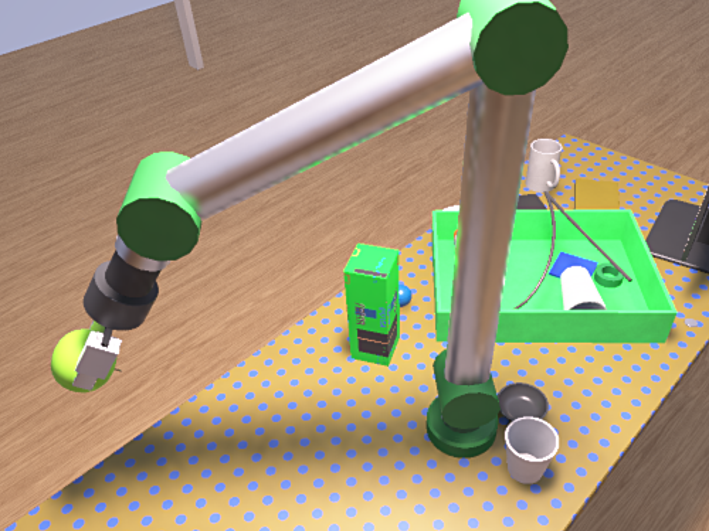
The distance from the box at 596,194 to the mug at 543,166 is 0.4 feet.
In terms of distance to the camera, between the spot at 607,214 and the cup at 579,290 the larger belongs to the spot at 607,214.
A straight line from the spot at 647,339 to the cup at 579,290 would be 0.5 feet long.
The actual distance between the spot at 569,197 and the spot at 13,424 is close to 6.0 feet.
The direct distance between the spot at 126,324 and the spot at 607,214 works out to 3.1 feet.
